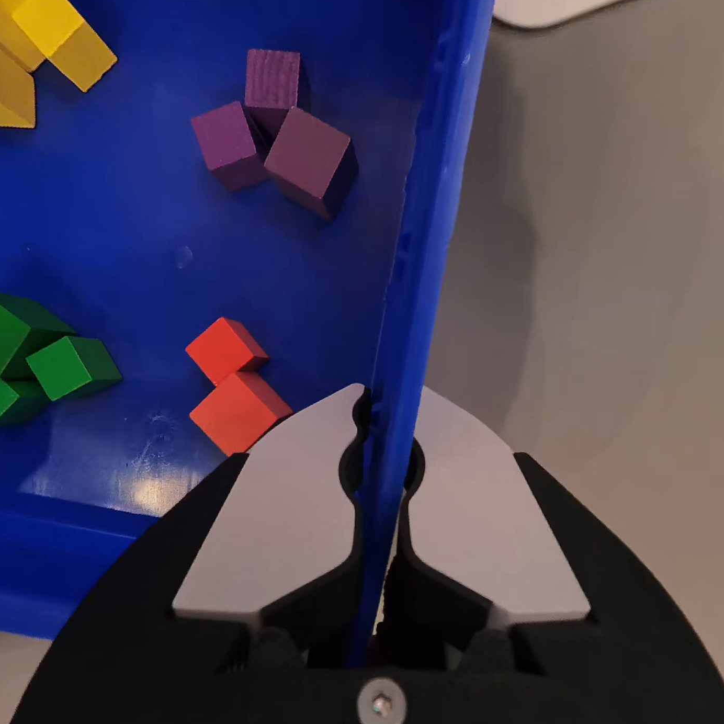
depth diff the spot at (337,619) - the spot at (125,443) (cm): -12.2
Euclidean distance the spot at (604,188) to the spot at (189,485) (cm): 22.2
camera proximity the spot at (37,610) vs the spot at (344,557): spot at (344,557)
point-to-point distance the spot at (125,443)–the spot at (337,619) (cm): 15.8
